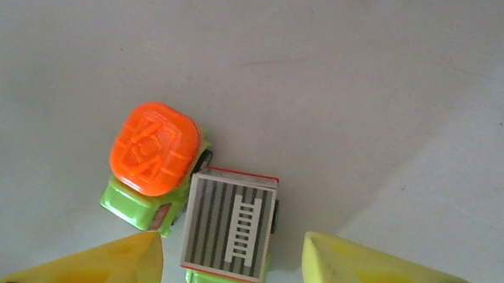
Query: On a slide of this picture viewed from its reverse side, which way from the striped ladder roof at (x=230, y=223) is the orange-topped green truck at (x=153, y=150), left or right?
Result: right
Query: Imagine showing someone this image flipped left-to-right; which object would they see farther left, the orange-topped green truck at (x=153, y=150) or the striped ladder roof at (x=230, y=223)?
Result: the striped ladder roof
